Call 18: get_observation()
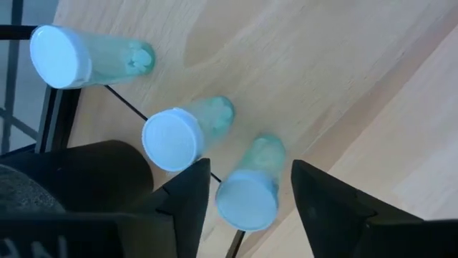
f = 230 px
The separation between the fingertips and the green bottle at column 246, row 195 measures 0.019 metres.
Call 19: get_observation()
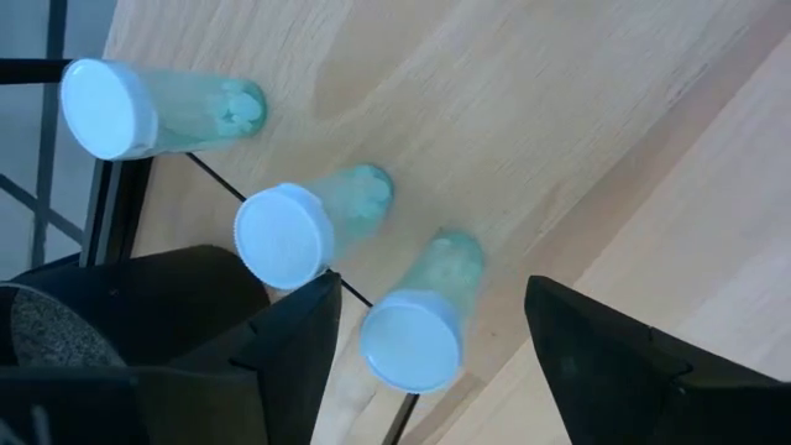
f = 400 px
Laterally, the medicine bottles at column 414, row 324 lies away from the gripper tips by 0.006 metres left.
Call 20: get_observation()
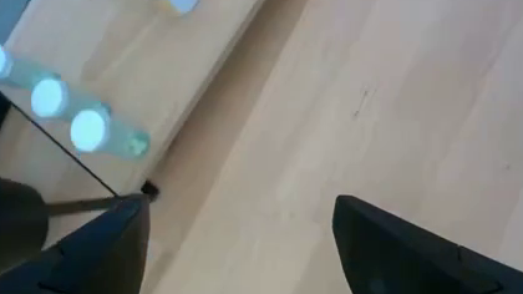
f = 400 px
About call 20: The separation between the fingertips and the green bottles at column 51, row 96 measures 0.201 metres.
